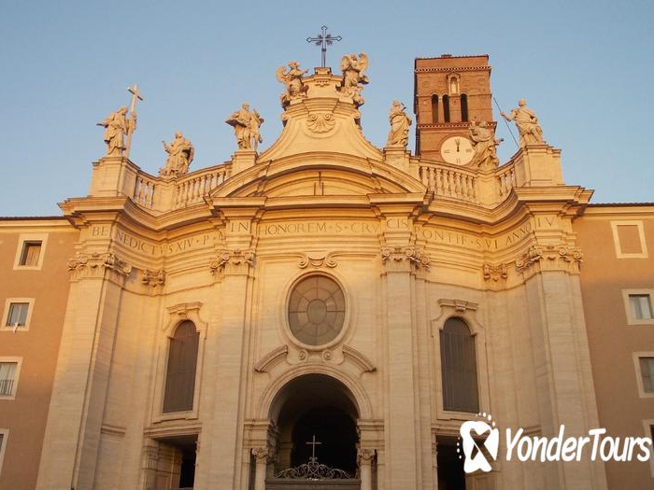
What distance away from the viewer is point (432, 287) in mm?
21130

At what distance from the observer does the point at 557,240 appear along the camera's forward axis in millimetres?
20607

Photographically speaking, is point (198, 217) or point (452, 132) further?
point (452, 132)

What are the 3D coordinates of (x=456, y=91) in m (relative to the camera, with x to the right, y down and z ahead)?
(7.64, -9.05, 42.02)

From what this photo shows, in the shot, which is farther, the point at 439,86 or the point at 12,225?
the point at 439,86

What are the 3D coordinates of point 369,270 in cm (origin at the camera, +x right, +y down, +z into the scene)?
(126, 74, 2102)

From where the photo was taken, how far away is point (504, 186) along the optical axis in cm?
2262

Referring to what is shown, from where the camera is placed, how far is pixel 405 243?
20734mm

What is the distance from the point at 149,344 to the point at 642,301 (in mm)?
14648

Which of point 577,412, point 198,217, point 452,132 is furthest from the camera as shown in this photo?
point 452,132

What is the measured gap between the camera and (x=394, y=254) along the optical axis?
2056cm

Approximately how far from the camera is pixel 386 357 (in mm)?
19793

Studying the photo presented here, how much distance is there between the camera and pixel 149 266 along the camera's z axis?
892 inches

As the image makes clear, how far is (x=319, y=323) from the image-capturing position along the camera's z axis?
68.4 feet

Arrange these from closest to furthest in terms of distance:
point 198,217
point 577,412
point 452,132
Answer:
point 577,412, point 198,217, point 452,132

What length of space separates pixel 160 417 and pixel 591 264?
13416mm

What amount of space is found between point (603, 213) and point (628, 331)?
3671 millimetres

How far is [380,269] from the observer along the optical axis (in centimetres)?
2089

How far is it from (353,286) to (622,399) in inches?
314

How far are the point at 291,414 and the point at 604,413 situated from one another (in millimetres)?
9296

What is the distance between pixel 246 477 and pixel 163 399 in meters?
3.93

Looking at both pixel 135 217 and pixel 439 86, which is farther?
pixel 439 86

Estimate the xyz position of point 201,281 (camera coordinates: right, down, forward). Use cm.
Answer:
(-388, 112, 2193)
